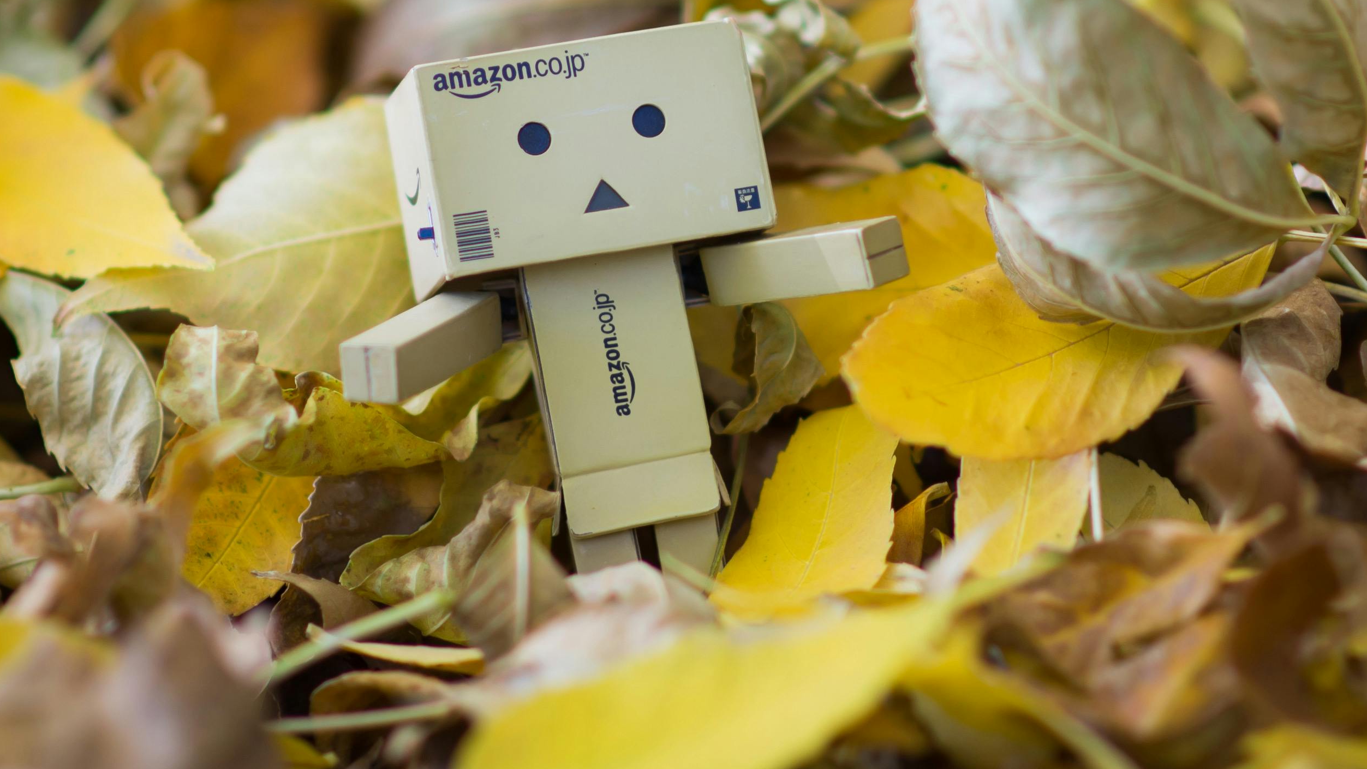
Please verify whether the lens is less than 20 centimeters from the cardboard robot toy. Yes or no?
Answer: No.
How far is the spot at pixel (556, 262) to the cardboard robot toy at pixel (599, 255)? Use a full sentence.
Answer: The distance from the spot at pixel (556, 262) to the cardboard robot toy at pixel (599, 255) is 0.7 centimeters.
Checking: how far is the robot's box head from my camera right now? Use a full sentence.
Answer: The depth of the robot's box head is 36.4 centimeters.
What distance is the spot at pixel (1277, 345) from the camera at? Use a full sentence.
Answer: The distance between the camera and the spot at pixel (1277, 345) comes out to 35.5 centimeters.
